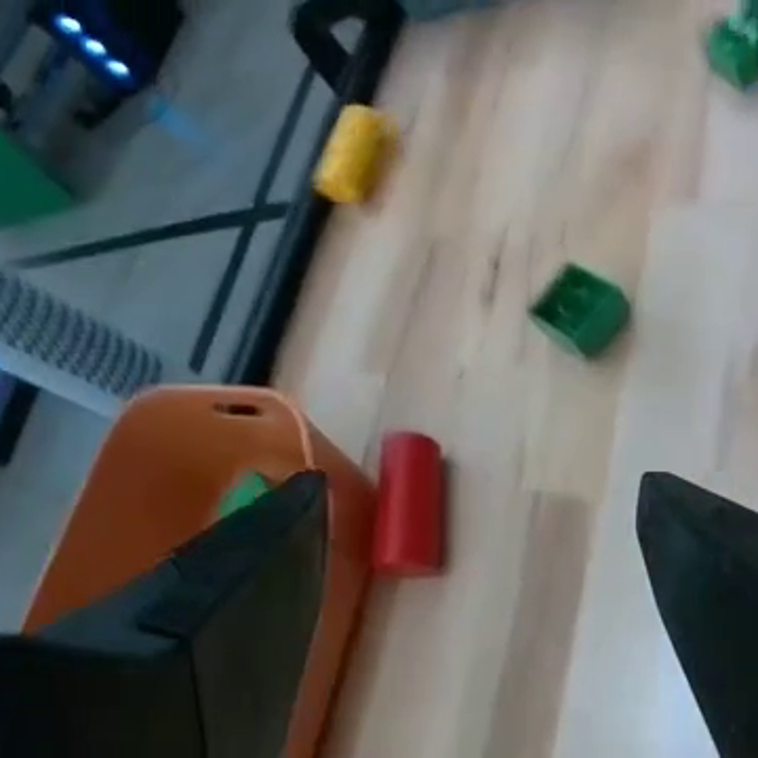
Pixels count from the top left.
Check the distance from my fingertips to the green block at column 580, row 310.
21.4 centimetres
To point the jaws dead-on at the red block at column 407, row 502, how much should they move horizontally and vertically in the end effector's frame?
2.0 centimetres left, 9.7 centimetres down
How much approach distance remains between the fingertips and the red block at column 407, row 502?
17.2 centimetres
